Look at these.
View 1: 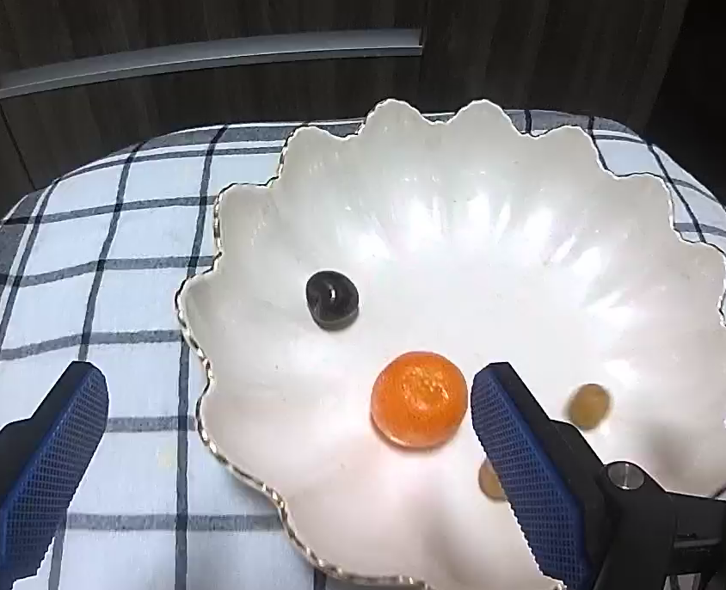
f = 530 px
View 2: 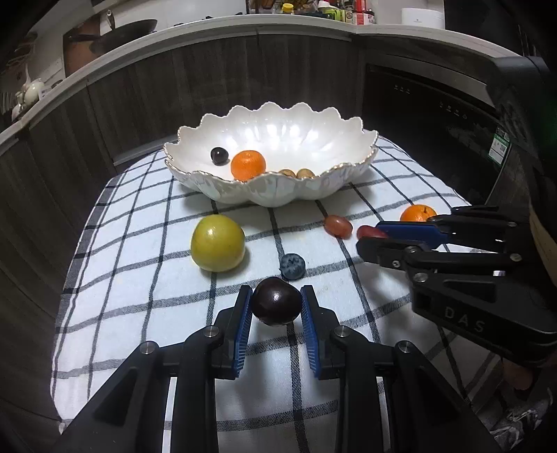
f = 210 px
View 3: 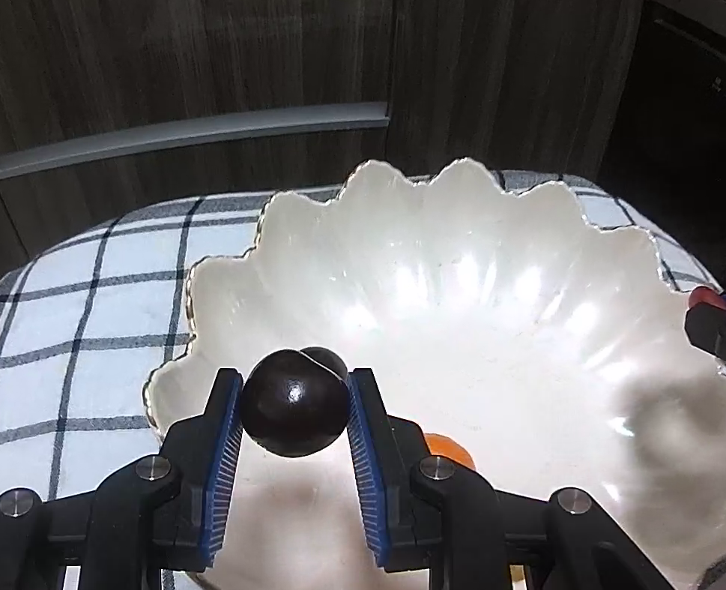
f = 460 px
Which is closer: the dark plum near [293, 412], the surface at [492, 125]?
The dark plum near [293, 412] is nearer.
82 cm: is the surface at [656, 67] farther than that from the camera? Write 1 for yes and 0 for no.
0
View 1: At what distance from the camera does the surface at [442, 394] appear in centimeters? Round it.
It's roughly 23 cm from the lens.
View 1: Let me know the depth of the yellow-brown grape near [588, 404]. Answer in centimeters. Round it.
Roughly 26 cm from the viewpoint.
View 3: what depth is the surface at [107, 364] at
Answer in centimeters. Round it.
23 cm or so.
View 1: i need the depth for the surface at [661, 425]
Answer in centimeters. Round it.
The depth is 24 cm.
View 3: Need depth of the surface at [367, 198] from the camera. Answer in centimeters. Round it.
The surface at [367, 198] sits about 26 cm away.
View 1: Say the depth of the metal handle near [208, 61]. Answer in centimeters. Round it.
It's roughly 59 cm from the lens.
